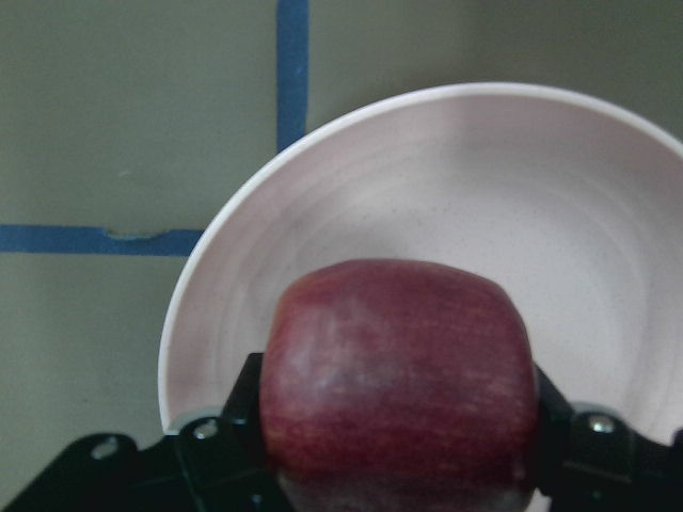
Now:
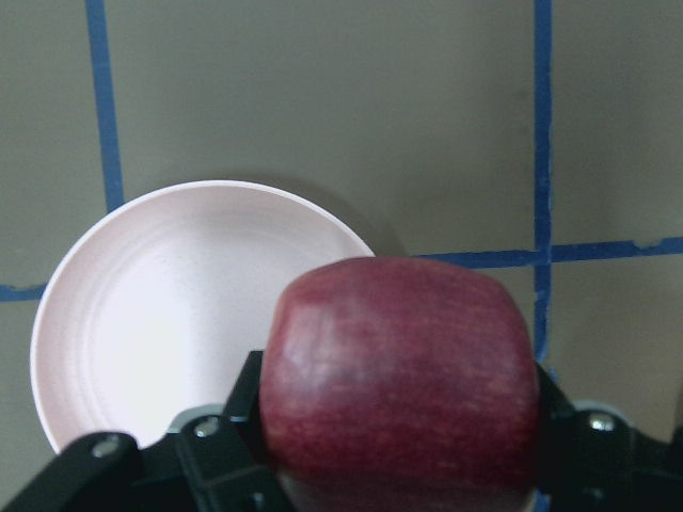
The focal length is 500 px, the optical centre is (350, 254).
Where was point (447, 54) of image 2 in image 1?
out of view
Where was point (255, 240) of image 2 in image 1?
[528, 196]
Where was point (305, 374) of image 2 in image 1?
moved
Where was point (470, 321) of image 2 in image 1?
moved
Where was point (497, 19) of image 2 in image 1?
out of view
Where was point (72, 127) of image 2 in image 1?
out of view
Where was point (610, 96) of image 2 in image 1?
out of view
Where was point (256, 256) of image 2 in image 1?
[521, 222]
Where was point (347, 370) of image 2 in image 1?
moved
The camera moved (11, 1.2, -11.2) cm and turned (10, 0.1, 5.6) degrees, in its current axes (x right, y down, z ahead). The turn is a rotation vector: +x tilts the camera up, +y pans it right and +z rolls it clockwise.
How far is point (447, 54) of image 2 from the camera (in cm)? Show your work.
In image 1: out of view, so can't triangulate
Depth by eye ≈ 27.6 cm
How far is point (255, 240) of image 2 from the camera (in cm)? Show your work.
In image 1: (528, 196)
Lens distortion: small
Without the rotation = (528, 196) rotated by (-10, -0.1, -5.6) degrees = (523, 267)
Shift in x = 523 − 255 = 268 px
Pixels from centre = 523 − 350 = 173 px
Depth = (focal length × move right − pixels from centre × move ahead) ÷ shift = (500 × 11 − 173 × (-11.2)) ÷ 268 = (5500 − (-1937.6)) ÷ 268 = 7437.6 ÷ 268 = 27.8 cm
